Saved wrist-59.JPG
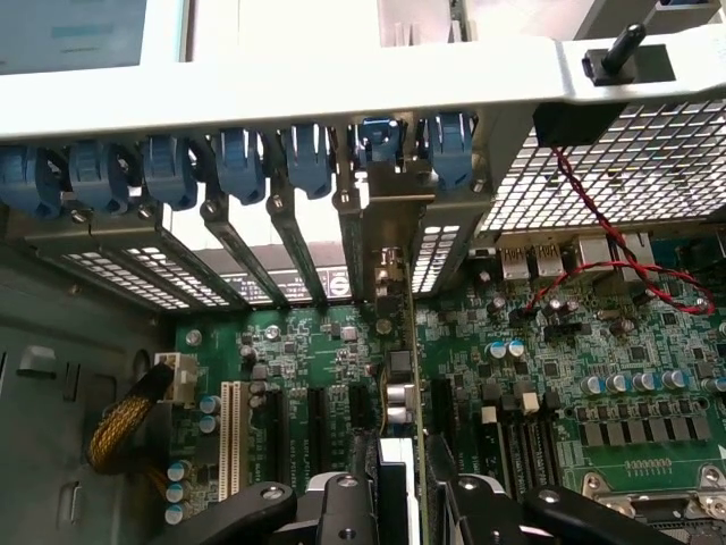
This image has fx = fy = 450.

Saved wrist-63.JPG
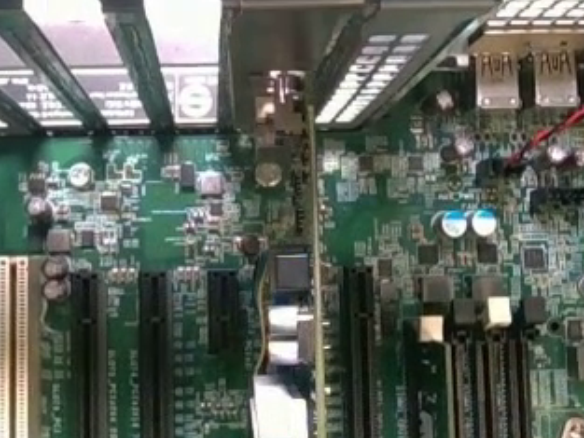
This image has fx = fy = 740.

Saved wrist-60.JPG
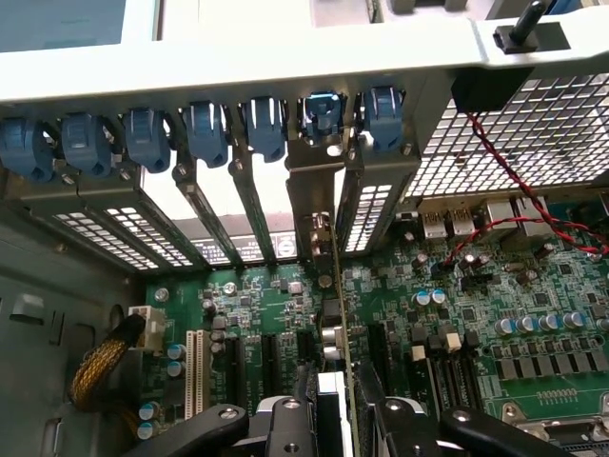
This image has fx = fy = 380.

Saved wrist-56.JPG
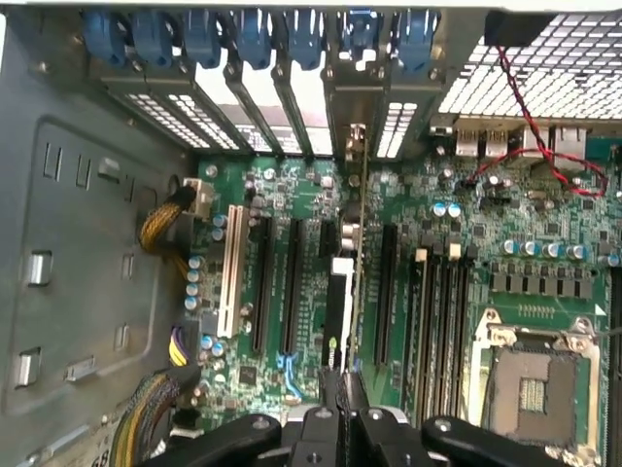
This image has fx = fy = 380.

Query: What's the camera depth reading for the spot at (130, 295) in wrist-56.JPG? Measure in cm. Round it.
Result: 21 cm
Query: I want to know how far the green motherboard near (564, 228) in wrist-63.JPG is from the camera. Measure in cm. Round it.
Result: 24 cm
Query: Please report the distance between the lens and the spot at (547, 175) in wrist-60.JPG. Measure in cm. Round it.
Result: 20 cm
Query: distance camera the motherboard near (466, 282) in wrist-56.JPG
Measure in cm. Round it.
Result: 24 cm
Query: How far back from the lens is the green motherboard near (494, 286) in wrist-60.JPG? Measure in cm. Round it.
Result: 23 cm
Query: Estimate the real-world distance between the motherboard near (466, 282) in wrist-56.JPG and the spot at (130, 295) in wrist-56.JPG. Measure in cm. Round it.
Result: 20 cm
